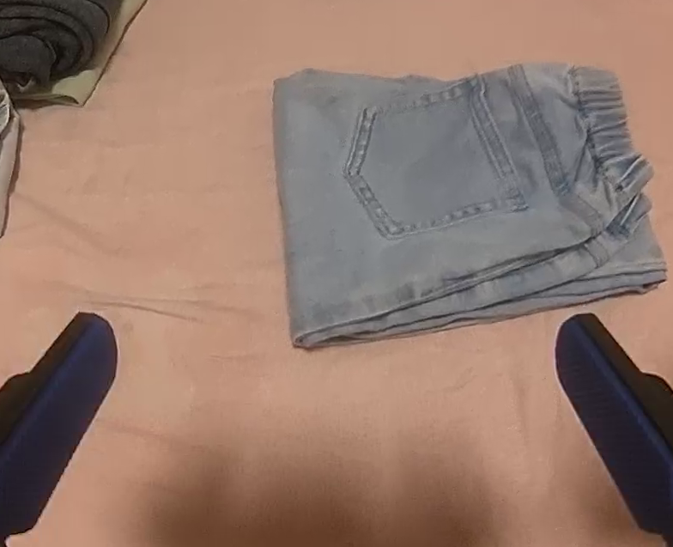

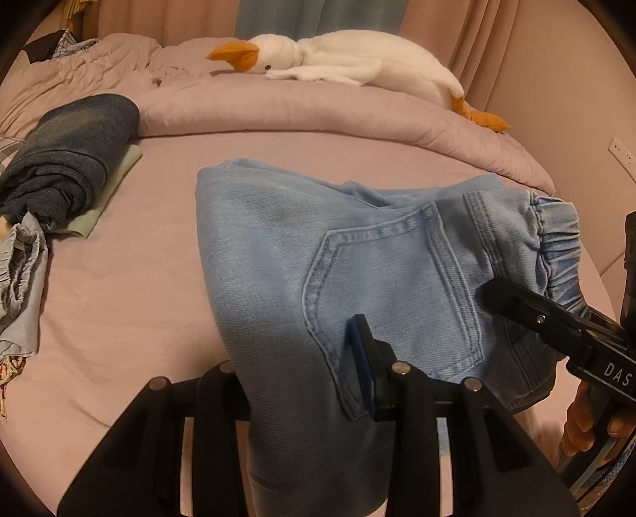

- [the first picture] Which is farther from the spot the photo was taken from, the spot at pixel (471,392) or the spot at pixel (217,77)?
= spot at pixel (217,77)
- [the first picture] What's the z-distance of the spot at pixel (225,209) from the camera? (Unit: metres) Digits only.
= 0.322
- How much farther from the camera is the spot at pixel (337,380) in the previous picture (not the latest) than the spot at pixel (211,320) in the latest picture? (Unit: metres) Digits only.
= 0.103
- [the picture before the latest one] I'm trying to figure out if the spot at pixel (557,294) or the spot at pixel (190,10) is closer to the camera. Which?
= spot at pixel (557,294)
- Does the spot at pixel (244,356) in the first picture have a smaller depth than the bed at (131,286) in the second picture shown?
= no
